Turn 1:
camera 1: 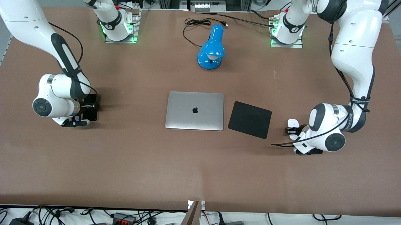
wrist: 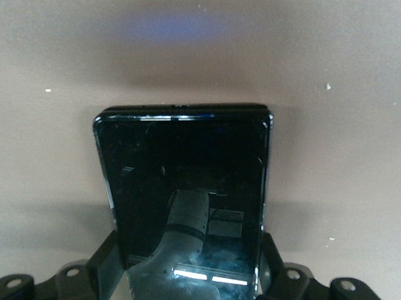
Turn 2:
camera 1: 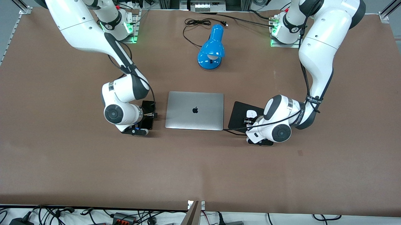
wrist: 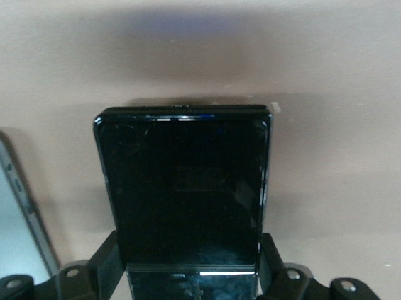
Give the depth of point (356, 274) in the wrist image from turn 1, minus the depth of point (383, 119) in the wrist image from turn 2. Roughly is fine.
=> 32 mm
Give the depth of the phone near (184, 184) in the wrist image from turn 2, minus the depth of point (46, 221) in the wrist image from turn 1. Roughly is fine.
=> -23 mm
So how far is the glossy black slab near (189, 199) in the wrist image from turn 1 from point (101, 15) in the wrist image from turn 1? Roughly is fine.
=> 81 mm
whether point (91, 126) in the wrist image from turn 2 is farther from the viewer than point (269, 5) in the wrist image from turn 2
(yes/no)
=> yes
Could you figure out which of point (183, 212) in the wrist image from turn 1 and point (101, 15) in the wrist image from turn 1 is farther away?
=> point (183, 212) in the wrist image from turn 1
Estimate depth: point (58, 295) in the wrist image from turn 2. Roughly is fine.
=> 103 mm
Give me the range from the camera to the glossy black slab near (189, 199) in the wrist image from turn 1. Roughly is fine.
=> 125 mm
